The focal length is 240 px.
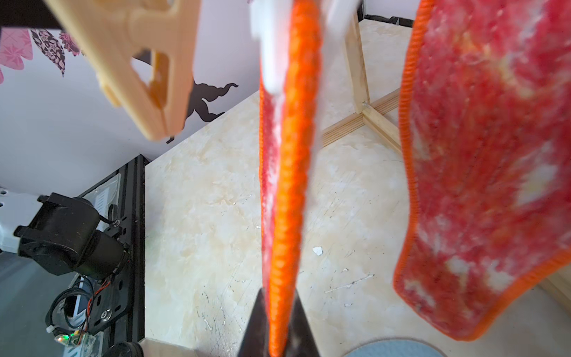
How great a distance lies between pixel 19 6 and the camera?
3.88 inches

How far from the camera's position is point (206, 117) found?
2.188 ft

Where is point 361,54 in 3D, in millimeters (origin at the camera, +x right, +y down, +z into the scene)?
(107, -166, 332)

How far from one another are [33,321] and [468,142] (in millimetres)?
660

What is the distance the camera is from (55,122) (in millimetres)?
518

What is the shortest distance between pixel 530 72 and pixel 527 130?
21 mm

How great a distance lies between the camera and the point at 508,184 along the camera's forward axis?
111 millimetres

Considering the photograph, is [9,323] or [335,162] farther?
[9,323]

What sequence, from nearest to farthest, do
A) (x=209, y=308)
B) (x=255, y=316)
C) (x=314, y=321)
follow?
(x=255, y=316) → (x=314, y=321) → (x=209, y=308)

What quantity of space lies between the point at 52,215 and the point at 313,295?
36.4 cm

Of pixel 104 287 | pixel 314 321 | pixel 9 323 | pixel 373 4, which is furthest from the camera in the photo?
pixel 373 4

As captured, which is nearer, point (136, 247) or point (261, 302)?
point (261, 302)

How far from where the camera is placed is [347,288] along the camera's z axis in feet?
0.904

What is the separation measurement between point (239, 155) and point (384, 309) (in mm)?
347

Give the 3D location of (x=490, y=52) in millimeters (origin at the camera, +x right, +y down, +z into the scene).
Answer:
(84, -48, 98)

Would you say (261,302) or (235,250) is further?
(235,250)

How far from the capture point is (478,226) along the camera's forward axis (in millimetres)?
131

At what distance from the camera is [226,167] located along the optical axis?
1.562ft

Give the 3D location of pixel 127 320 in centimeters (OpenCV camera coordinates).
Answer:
(-23.2, 19.4, 34.6)

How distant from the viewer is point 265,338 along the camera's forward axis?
0.071 metres

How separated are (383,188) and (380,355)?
178 millimetres

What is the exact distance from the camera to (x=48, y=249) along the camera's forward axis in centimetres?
30.3

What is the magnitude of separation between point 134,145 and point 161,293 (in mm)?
431
